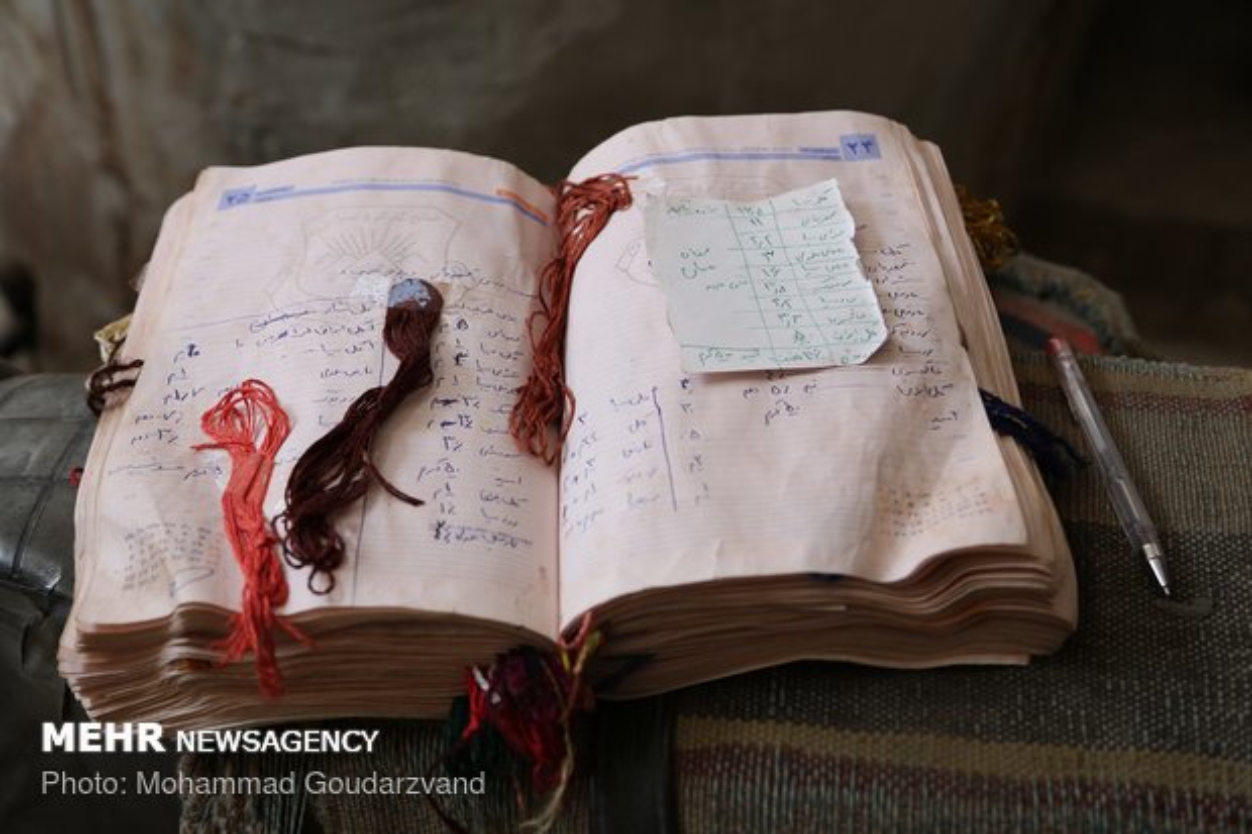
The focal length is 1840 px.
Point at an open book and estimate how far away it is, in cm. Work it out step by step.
Location: (627, 477)
Edge pixels: (93, 453), (990, 429)
Size in the image = sqrt((990 - 93)^2 + (453 - 429)^2) = 897 px
Real size: about 34.4 cm
Distance = focal length * real size / size in the image = 1840 * 34.4 / 897 = 70.6 cm
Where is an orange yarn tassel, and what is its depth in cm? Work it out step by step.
Location: (247, 522)
Edge pixels: (243, 384), (263, 691)
Size in the image = sqrt((263 - 243)^2 + (691 - 384)^2) = 308 px
Real size: about 11.8 cm
Distance = focal length * real size / size in the image = 1840 * 11.8 / 308 = 70.5 cm
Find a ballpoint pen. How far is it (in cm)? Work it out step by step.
Location: (1109, 463)
Edge pixels: (1053, 338), (1170, 594)
Size in the image = sqrt((1170 - 1053)^2 + (594 - 338)^2) = 281 px
Real size: about 11.5 cm
Distance = focal length * real size / size in the image = 1840 * 11.5 / 281 = 75.3 cm
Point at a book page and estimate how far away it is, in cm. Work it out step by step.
Location: (770, 429)
Edge pixels: (766, 574), (770, 118)
Size in the image = sqrt((770 - 766)^2 + (574 - 118)^2) = 456 px
Real size: about 17.6 cm
Distance = focal length * real size / size in the image = 1840 * 17.6 / 456 = 71.0 cm
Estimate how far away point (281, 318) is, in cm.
77.5
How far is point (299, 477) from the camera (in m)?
0.699
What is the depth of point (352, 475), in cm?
70.1
